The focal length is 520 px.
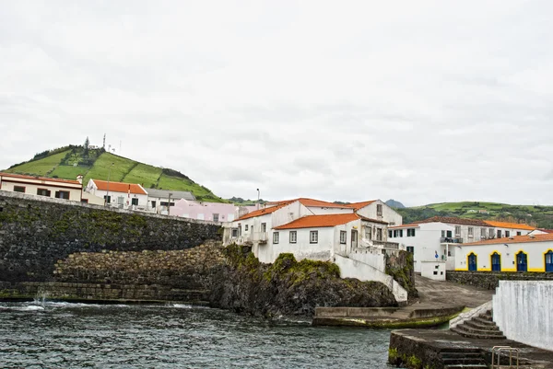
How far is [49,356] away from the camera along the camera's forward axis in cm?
2412

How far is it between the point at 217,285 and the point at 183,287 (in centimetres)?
359

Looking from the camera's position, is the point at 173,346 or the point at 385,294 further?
the point at 385,294

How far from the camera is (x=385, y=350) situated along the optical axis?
27516 millimetres

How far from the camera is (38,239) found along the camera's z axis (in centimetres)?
4966

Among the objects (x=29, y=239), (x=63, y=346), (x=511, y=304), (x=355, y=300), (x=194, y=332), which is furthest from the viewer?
(x=29, y=239)

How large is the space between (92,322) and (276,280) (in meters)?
16.1

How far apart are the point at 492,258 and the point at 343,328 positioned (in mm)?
27570

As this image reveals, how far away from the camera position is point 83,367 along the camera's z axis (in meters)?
22.4

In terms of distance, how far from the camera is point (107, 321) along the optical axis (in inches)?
1437

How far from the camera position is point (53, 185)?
61.0m

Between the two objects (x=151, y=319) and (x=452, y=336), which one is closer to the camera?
(x=452, y=336)

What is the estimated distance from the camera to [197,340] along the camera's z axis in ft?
99.7

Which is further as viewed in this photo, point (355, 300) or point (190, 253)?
point (190, 253)

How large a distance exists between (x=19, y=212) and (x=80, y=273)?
821 centimetres

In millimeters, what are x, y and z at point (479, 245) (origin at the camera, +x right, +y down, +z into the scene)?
(22583, 6760, 57594)

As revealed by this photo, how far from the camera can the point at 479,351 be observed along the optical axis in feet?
65.2

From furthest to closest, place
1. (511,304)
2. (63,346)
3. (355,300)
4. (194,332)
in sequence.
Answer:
1. (355,300)
2. (194,332)
3. (63,346)
4. (511,304)

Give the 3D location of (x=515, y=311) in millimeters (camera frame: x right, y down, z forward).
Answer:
(10159, 5403, 22016)

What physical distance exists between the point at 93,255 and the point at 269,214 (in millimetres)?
18151

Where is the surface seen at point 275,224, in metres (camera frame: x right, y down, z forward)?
(-0.13, 3.96, 50.56)

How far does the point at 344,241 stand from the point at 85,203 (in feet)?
89.5

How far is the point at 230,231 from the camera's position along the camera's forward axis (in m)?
59.1
